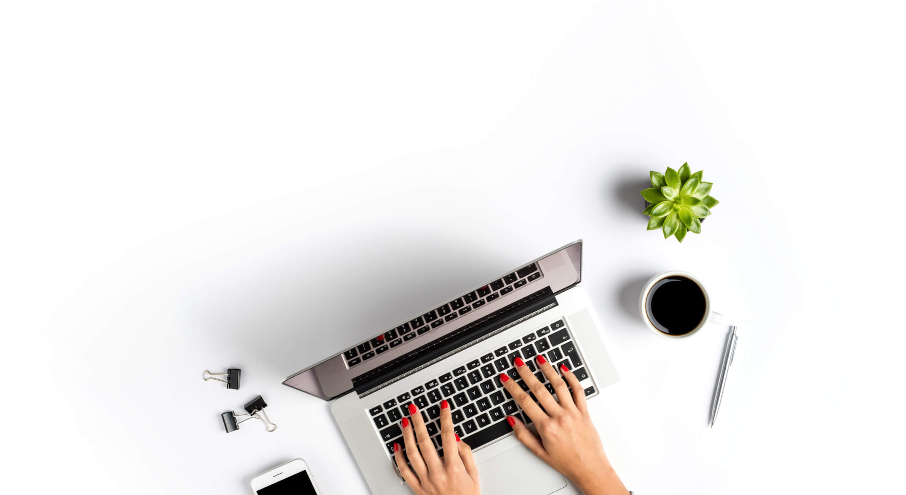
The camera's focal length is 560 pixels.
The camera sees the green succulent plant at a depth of 693 mm.
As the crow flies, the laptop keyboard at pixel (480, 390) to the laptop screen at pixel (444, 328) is 84 mm.
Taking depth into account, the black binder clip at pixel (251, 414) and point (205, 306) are 158 mm apart.
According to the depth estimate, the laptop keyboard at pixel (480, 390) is 655 mm from the camera.
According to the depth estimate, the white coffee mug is 687 mm from the camera.
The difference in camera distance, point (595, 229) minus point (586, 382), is 100 mm.
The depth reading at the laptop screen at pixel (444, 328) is 658 mm.
